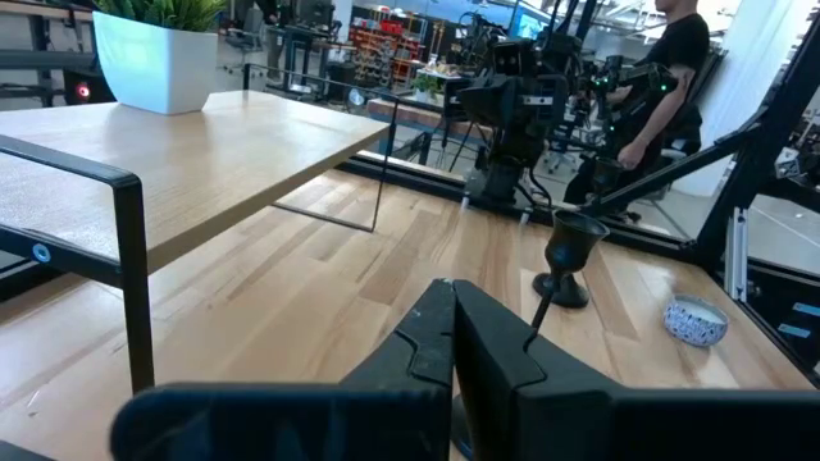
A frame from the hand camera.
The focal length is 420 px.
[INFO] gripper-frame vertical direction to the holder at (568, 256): down
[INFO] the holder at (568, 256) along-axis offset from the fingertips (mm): 127
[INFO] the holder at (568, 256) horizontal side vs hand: right
